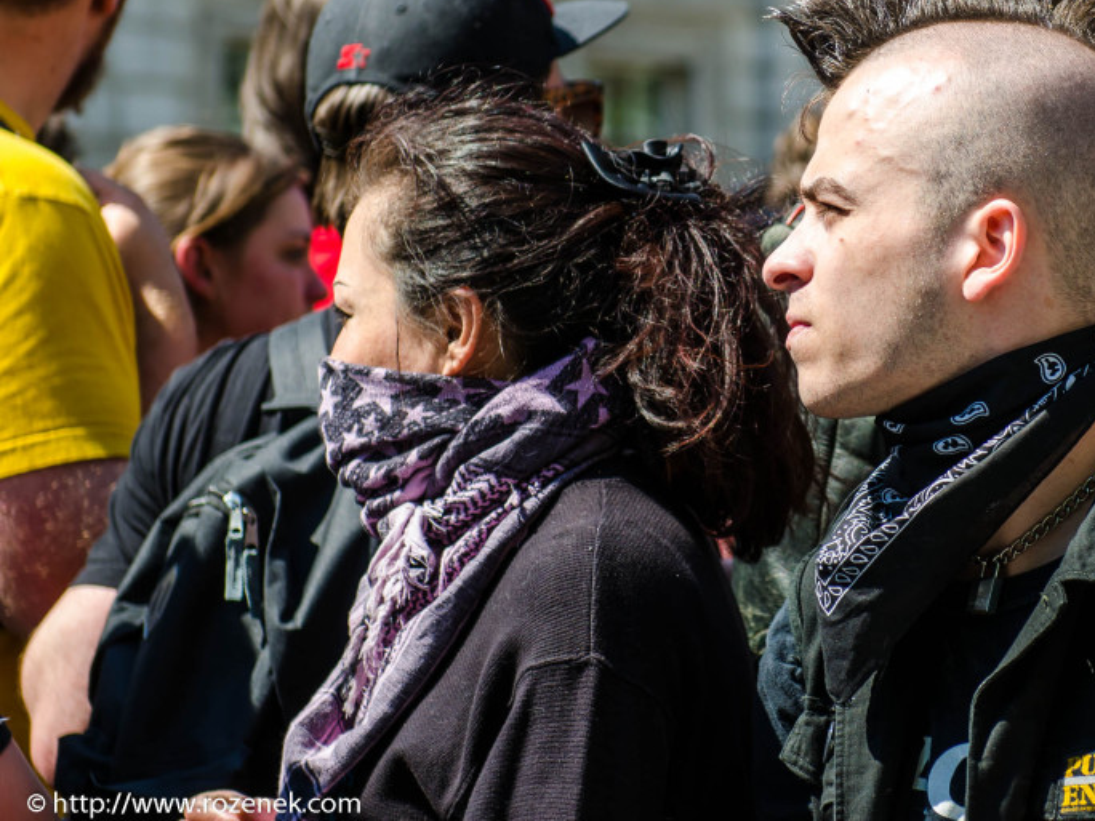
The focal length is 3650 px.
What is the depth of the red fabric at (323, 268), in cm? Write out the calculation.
Opposite edges: (328, 225), (318, 310)
Real span ≈ 13.0 cm
Apparent span = √((328 − 318)² + (310 − 225)²) = 86 px
Distance from the camera = focal length × real span / apparent span = 3650 × 13.0 / 86 = 551.7 cm
